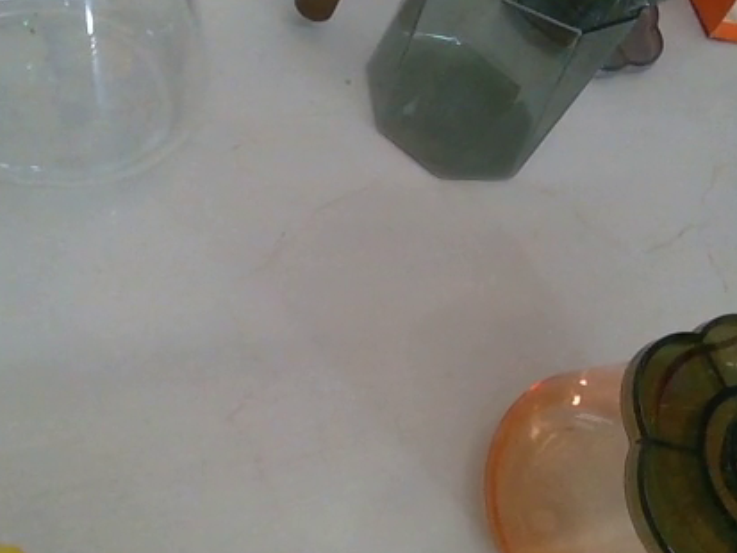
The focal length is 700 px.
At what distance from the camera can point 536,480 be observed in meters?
0.25

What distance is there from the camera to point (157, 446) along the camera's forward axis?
239 mm

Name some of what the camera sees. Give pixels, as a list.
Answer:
- orange glass cup (587, 507)

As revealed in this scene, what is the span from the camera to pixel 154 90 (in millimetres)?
304

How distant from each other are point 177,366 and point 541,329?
15.6cm

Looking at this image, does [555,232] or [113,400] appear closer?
[113,400]

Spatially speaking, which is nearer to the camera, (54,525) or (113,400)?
(54,525)

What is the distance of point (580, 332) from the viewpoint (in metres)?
0.32

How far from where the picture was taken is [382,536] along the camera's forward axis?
0.812 ft

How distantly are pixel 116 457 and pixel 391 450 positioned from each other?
98mm

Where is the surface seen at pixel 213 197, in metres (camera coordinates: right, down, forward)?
(-0.063, -0.032, 0.289)

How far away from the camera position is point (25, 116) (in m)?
0.28

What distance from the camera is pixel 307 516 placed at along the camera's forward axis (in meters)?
0.24

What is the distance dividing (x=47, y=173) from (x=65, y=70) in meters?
0.05

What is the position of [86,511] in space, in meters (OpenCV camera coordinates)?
(-0.091, 0.076, 0.223)

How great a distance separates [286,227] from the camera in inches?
11.55

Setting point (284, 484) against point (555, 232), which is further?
point (555, 232)

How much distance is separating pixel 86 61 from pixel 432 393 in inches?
7.89
